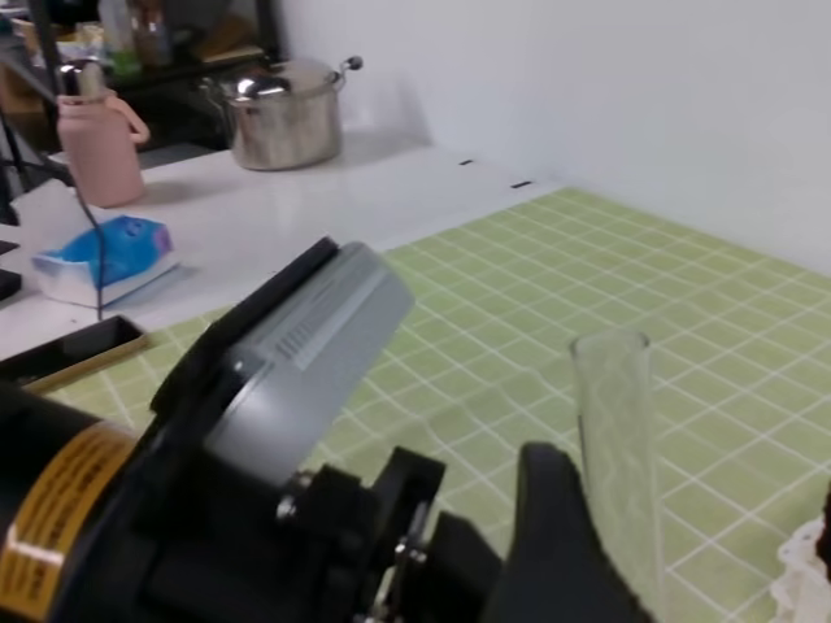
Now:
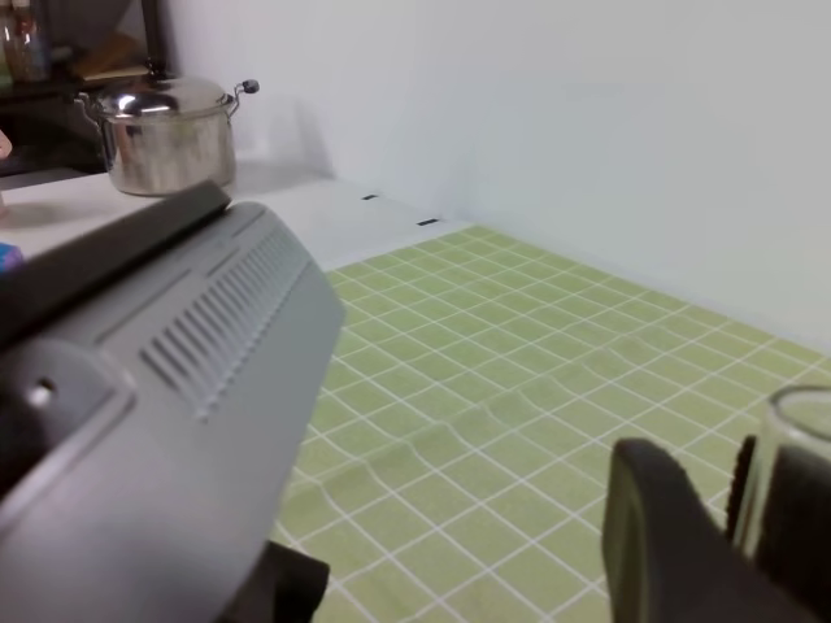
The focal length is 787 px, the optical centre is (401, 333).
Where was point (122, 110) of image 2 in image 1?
[242, 94]
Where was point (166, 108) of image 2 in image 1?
[280, 89]
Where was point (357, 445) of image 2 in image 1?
[454, 389]
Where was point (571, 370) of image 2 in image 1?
[649, 321]
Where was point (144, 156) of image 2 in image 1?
[262, 135]
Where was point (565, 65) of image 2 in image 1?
[648, 33]
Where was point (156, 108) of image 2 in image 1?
[271, 90]
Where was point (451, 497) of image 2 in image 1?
[534, 431]
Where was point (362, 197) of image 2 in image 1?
[459, 163]
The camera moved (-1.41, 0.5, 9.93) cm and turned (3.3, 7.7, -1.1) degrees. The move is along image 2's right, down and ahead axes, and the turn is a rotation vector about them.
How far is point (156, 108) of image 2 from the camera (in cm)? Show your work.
Same point in image 1: (271, 90)
Lens distortion: small
With the camera's turn undone = (271, 90) rotated by (-3.3, -7.7, 1.1) degrees = (167, 129)
Disparity in y = 129 − 108 = 21 px
Pixels from centre = 129 − 333 = -204 px
Depth = (focal length × move down − pixels from centre × move ahead) ÷ disparity = (787 × 0.5 − (-204) × 9.93) ÷ 21 = (393.5 − (-2025.72)) ÷ 21 = 2419.22 ÷ 21 = 115.2 cm
